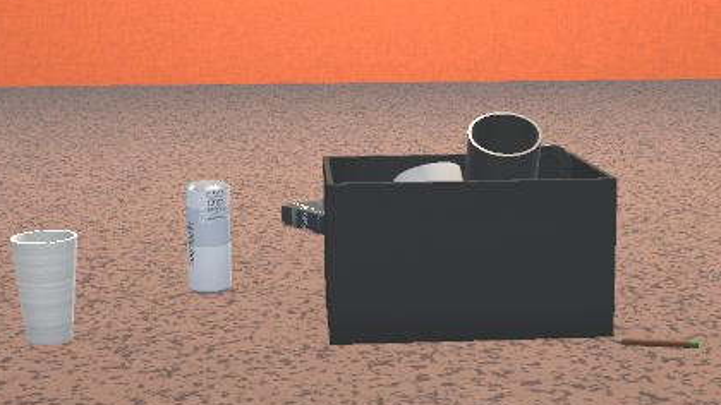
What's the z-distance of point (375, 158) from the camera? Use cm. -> 135.0 cm.
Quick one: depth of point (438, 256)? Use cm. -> 117.6 cm.
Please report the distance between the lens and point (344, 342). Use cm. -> 118.7 cm.
